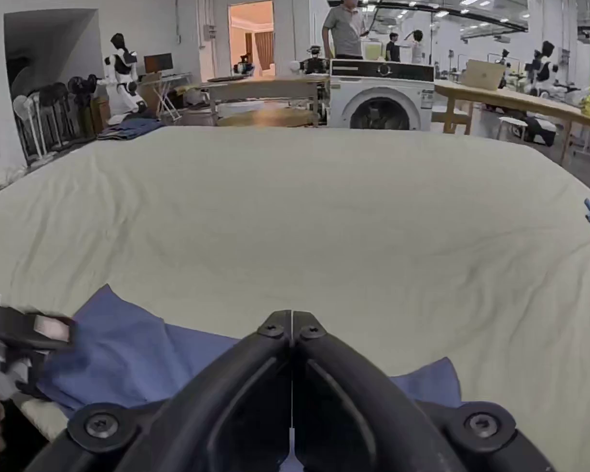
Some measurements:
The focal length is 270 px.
What's the camera depth reading for the surface at (420,322)? Answer in centimetres. Round it.
Answer:
29
Quick one: depth of the surface at (269,242)? Answer in centimetres. Round it.
Answer:
42
Along the viewing direction, how far away is the surface at (210,15)? Answer in centimetres. Round it.
Answer:
467
